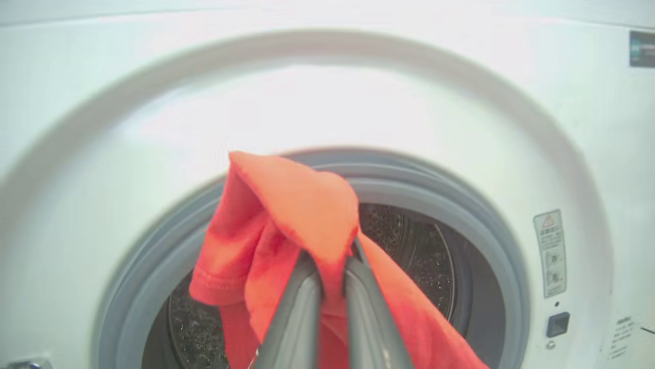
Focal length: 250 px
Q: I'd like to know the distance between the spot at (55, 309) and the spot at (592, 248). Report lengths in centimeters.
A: around 33.5 centimeters
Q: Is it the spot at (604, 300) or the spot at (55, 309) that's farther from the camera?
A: the spot at (604, 300)
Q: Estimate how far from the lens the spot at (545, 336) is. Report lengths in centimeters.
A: around 18.9 centimeters
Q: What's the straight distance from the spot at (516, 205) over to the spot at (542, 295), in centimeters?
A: around 8.0 centimeters
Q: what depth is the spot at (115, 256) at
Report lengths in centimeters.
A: around 12.2 centimeters
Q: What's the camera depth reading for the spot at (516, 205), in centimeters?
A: around 16.2 centimeters
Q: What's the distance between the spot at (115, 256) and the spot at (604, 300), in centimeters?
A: around 32.8 centimeters
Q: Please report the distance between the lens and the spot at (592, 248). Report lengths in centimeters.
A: around 17.5 centimeters
